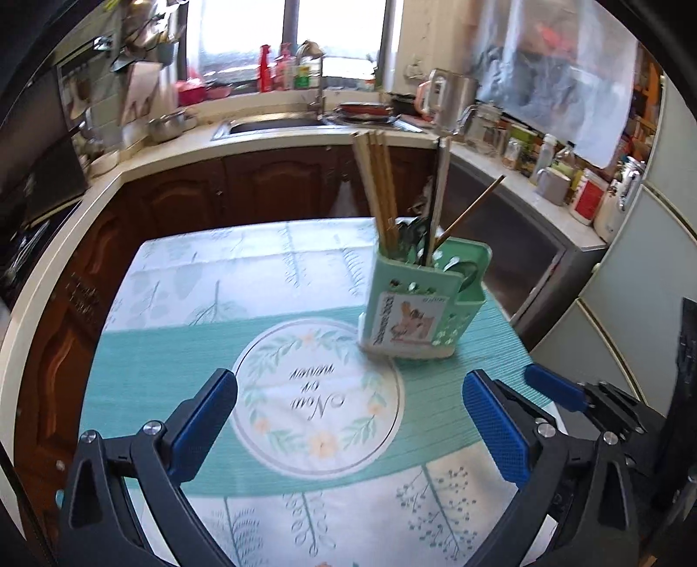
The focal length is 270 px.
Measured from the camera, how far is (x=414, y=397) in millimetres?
289

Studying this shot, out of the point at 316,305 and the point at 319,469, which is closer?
the point at 319,469

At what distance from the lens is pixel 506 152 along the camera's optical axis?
709 millimetres

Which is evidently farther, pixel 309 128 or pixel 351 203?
pixel 351 203

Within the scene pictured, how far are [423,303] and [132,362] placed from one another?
37.6 centimetres

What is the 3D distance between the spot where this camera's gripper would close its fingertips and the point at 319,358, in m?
0.192

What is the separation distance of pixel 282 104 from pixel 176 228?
0.769 metres

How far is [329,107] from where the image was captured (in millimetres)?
1068

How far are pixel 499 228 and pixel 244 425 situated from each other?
0.778 m

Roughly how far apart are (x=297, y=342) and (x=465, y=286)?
8.44 inches

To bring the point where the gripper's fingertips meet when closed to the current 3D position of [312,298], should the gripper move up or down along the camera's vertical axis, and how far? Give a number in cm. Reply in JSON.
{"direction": "up", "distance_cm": 2.9}

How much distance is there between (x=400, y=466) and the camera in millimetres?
231

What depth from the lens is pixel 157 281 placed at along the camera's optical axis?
1.249 ft

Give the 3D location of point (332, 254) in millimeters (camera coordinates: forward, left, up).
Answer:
(457, 23, 70)

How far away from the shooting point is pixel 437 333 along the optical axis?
0.285m

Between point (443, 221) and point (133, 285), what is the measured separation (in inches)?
36.96

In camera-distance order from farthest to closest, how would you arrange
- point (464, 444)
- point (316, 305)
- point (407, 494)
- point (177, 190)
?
point (177, 190)
point (316, 305)
point (464, 444)
point (407, 494)

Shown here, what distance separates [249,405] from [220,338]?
0.341 ft

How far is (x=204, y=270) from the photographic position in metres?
0.406

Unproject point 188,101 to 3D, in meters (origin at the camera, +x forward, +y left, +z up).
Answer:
(0.856, 0.742, 0.911)

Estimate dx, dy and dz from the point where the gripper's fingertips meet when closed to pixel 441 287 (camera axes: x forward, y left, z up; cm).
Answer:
(10.8, -8.9, 4.2)

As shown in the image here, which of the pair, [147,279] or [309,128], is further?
[309,128]

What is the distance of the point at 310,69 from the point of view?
3.061 ft

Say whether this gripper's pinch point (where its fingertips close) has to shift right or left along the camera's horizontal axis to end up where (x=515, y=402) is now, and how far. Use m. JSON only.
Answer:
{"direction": "right", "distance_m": 0.063}

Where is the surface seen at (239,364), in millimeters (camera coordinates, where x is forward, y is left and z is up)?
(298, 127, -84)

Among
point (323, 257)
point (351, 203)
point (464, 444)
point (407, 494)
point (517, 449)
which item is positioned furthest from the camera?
point (351, 203)

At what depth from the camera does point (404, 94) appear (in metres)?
1.003
